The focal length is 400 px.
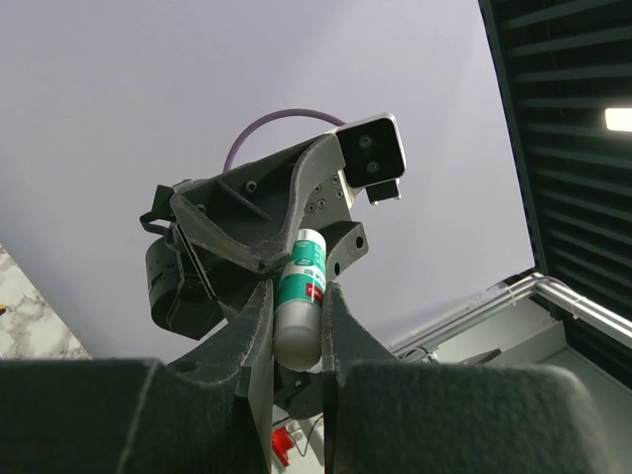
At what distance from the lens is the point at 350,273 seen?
836 mm

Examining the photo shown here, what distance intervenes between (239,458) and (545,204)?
3.605 metres

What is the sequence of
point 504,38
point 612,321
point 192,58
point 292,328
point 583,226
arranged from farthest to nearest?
1. point 583,226
2. point 504,38
3. point 612,321
4. point 192,58
5. point 292,328

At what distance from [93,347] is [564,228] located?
334.6 centimetres

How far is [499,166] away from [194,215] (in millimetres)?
788

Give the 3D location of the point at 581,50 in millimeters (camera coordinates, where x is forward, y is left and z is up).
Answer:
(2254, -1532, 1075)

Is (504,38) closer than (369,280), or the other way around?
(369,280)

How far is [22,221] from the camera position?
69.9cm

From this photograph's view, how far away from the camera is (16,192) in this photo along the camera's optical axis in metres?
0.684

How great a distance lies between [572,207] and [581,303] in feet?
8.554

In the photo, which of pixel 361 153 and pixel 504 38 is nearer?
pixel 361 153

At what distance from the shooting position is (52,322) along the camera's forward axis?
2.300ft

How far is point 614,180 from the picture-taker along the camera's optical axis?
2484 millimetres

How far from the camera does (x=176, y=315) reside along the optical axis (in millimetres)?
300

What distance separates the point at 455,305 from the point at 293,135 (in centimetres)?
53.3

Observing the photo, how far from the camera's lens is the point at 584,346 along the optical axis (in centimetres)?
342.5

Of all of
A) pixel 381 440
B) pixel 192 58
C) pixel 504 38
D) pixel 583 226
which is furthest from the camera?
pixel 583 226

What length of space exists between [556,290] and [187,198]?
2.927 feet

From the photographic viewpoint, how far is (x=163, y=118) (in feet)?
2.266

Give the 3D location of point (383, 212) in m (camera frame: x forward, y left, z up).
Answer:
(0.808, -0.138, 0.050)

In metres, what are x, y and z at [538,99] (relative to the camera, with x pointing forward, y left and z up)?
(2.666, -1.520, 0.939)

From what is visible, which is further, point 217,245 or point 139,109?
point 139,109

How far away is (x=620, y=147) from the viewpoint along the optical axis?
233.1 cm
